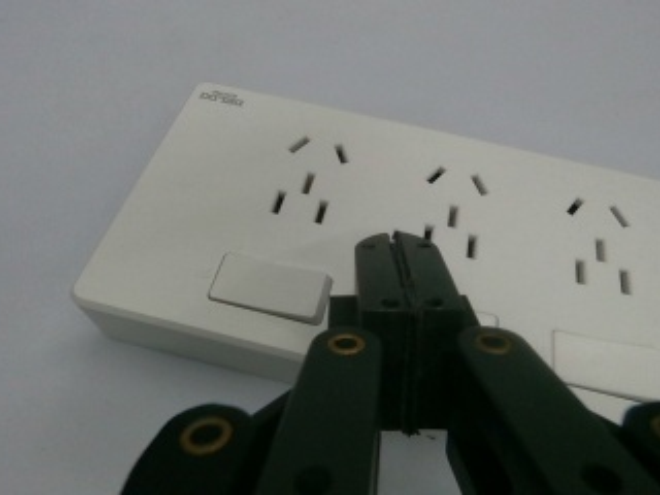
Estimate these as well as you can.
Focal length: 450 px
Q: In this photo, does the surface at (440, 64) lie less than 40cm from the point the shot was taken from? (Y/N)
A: Y
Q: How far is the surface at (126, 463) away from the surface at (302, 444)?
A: 8.6cm
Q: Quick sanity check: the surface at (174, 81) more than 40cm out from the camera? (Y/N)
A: N
